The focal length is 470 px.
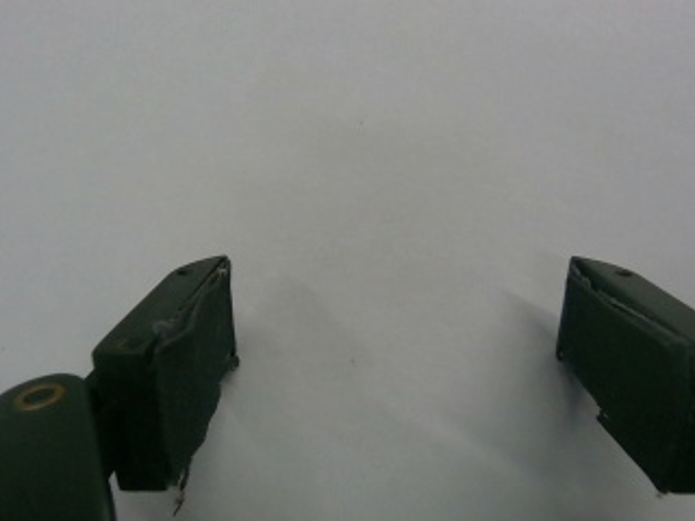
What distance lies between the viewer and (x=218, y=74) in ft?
0.506

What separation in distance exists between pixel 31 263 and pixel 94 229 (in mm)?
17

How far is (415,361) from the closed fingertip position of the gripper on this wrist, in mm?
18

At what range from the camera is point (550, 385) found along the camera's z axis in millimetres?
104

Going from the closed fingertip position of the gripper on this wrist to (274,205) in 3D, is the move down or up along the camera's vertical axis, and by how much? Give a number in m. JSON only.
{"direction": "up", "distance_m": 0.021}

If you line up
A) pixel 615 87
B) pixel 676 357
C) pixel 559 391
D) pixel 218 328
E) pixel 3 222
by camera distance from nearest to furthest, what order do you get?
pixel 676 357 < pixel 218 328 < pixel 559 391 < pixel 3 222 < pixel 615 87

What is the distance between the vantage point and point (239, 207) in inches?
5.07

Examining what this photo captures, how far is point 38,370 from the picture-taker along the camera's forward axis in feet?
0.355

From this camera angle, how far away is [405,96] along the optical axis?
149 millimetres

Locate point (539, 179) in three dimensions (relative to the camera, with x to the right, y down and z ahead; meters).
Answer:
(0.054, -0.023, 0.132)

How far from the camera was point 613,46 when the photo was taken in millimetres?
160

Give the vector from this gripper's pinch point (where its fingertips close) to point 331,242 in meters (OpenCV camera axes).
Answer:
(-0.015, -0.011, 0.011)

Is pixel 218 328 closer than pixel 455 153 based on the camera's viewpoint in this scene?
Yes

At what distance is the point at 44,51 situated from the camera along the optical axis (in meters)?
0.160

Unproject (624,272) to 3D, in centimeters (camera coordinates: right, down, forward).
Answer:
(5.0, 0.2, 8.3)

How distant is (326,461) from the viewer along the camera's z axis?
9.8 cm

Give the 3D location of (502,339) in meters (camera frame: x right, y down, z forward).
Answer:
(0.036, 0.019, 0.110)

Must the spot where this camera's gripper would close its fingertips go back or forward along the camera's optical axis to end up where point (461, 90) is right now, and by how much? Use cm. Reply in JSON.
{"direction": "forward", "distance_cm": 3.8}

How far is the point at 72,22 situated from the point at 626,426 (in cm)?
20.2

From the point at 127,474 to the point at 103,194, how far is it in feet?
0.292

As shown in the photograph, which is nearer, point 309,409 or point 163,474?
point 163,474

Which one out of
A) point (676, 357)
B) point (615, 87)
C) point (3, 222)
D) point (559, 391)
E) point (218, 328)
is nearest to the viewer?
point (676, 357)

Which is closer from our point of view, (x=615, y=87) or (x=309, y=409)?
(x=309, y=409)

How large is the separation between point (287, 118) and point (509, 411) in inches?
4.03

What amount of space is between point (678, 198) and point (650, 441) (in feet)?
0.293

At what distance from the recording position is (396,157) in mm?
137

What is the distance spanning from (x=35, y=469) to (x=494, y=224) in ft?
0.356
